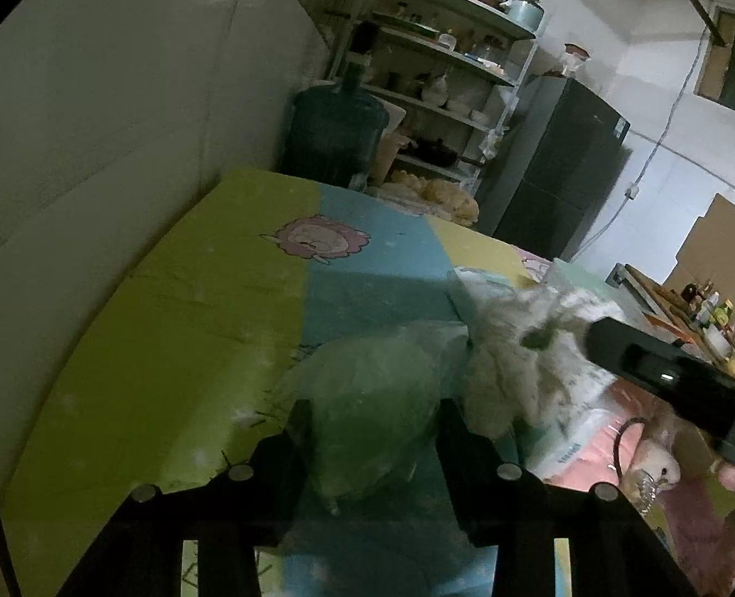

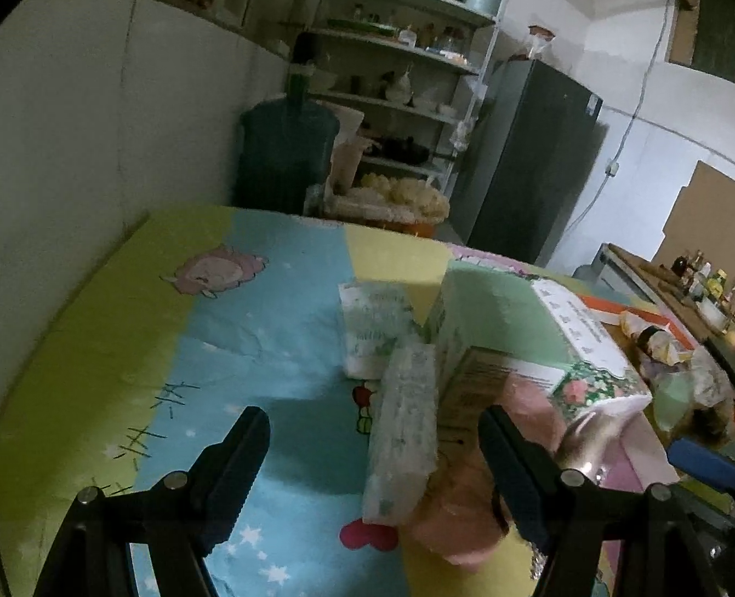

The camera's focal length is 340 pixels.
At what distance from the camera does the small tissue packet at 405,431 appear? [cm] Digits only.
11.8
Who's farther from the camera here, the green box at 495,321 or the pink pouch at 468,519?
green box
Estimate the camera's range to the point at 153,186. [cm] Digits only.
35.3
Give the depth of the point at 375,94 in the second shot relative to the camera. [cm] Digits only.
167.4
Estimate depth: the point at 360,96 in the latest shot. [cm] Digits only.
161.3
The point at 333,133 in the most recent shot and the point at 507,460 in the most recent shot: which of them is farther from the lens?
point at 333,133 in the most recent shot
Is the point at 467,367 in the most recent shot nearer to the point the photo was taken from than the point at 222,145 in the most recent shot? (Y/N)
Y.
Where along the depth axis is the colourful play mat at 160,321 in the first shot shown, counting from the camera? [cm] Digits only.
15.8
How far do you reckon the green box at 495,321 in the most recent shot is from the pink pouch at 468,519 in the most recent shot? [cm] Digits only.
10.2
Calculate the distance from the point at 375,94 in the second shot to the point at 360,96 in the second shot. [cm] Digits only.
12.0
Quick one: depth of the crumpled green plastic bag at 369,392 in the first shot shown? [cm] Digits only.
10.5
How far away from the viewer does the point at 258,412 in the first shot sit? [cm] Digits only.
13.8
